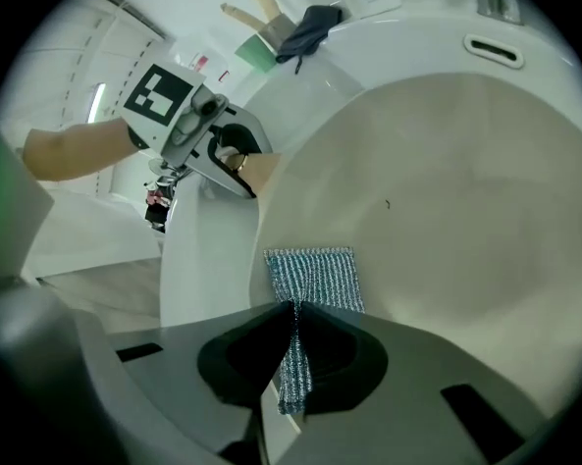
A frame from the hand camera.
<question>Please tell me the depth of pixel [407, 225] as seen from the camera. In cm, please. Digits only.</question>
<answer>12.5</answer>
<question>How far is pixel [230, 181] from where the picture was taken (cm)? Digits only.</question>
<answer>17.4</answer>
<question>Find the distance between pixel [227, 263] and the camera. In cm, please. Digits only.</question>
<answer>16.0</answer>
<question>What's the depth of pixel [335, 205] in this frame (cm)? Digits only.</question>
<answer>15.8</answer>
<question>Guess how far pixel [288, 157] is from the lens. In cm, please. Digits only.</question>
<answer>14.6</answer>
